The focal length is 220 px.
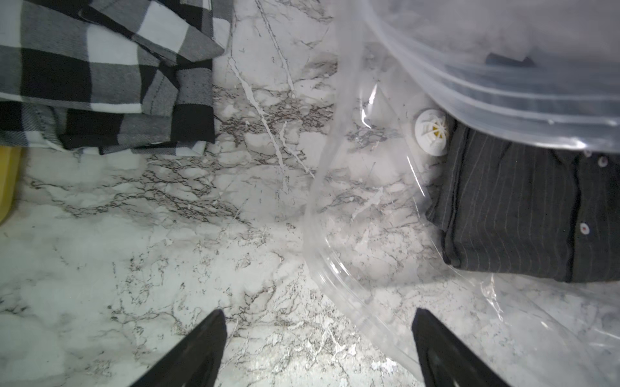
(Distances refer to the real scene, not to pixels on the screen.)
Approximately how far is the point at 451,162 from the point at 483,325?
0.574 feet

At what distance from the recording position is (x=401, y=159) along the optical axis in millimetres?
252

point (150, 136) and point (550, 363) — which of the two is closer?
point (150, 136)

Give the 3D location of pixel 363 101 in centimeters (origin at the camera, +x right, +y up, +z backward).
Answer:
(5.5, 10.5, -25.5)

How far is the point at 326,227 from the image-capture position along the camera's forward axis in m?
0.23

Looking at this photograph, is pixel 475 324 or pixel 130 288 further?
pixel 475 324

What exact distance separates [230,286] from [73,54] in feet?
0.75

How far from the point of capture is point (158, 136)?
7.85 inches

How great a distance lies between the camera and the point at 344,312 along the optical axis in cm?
22.1

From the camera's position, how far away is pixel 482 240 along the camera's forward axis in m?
0.23

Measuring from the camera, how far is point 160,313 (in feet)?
0.65

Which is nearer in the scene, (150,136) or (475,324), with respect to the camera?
(150,136)

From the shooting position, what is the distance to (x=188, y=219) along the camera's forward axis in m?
0.21

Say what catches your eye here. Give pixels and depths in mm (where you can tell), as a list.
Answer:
- vacuum bag [503,84]
- round white valve [431,131]: 263 mm

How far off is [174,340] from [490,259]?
1.042 feet

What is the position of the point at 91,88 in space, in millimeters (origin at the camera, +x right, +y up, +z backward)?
(-191, 86, -183)

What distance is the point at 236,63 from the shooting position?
0.24m

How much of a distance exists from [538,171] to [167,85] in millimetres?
416
